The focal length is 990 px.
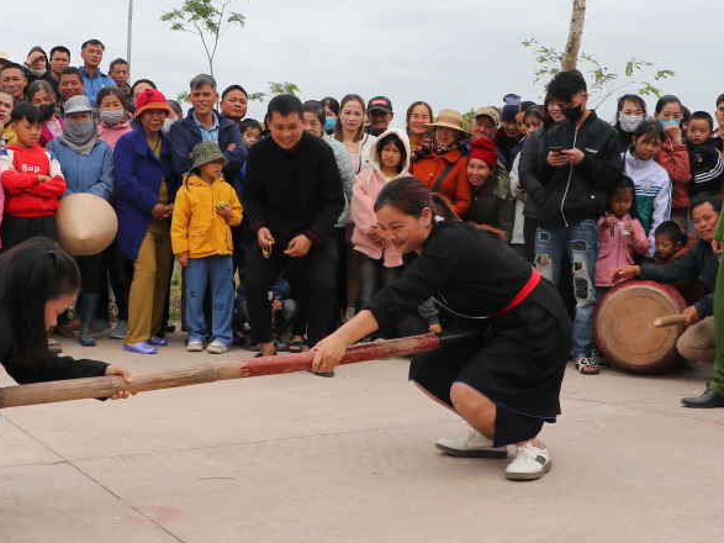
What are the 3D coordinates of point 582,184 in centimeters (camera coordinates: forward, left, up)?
(714, -157, 62)

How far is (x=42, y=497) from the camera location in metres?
3.98

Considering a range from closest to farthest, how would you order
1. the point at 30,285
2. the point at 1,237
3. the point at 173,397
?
the point at 30,285
the point at 173,397
the point at 1,237

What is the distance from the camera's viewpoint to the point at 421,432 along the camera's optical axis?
5.28 metres

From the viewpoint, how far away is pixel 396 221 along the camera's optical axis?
14.5ft

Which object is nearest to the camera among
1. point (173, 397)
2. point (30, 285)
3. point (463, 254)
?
point (30, 285)

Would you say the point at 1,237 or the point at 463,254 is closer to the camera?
the point at 463,254

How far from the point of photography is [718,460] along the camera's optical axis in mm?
4810

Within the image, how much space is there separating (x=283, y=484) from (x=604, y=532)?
1324mm

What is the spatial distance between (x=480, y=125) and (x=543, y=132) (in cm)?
133

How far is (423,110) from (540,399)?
4.31m

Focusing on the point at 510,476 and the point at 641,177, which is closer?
the point at 510,476

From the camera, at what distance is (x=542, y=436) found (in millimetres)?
5254

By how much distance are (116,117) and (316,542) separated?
209 inches

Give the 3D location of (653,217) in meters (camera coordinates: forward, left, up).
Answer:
(7.59, -2.18, 0.41)

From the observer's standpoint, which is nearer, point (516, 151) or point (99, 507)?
point (99, 507)

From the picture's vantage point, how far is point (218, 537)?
3600 millimetres

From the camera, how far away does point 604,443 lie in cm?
512

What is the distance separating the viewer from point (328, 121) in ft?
33.5

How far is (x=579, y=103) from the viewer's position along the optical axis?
7198mm

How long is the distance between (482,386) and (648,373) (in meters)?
2.94

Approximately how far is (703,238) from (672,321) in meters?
0.63

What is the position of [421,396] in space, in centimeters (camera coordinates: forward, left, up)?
(624, -36, -77)
